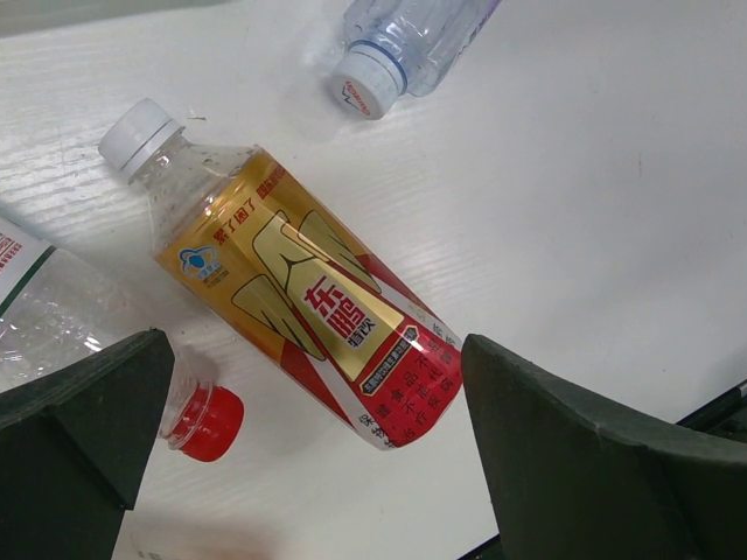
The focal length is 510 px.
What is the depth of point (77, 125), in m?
0.219
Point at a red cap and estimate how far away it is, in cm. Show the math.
Location: (208, 426)
Edges: (191, 456), (227, 390)
Apparent size = √((227 − 191)² + (456 − 390)²) = 75 px
Real size ≈ 3.1 cm
Distance from the camera = focal length × real size / apparent size = 510 × 3.1 / 75 = 21.1 cm
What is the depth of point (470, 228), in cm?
30.8
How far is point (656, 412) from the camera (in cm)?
40.0
